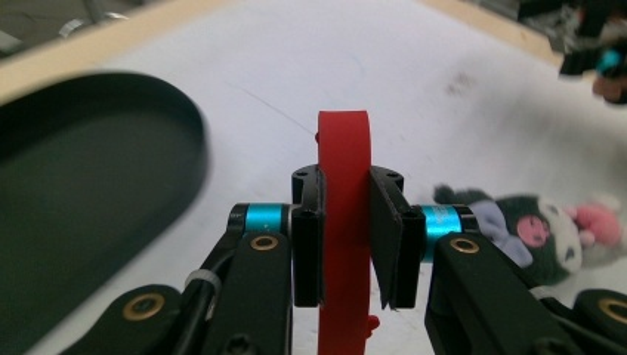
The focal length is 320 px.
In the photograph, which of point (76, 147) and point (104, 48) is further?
point (104, 48)

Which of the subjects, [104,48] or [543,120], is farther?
[543,120]

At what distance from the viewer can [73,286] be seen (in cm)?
17.8

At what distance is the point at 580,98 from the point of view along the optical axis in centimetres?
39.4

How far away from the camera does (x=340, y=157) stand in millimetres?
90

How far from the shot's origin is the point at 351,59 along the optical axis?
374 mm

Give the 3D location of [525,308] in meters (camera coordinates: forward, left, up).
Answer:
(0.049, -0.033, -0.020)

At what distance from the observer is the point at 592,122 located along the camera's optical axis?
14.52 inches

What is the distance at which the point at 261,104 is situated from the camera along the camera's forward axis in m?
0.31

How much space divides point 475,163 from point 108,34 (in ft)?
1.41

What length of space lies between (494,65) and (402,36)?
124 mm

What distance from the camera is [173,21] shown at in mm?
375

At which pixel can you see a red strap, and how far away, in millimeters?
[343, 222], 88 millimeters

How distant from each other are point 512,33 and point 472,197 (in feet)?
1.30

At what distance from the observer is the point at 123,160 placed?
256 millimetres

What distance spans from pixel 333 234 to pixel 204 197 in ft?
0.60

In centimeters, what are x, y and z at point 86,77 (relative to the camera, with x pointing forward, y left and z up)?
(26.1, 18.7, 8.2)

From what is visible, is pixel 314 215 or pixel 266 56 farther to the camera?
pixel 266 56
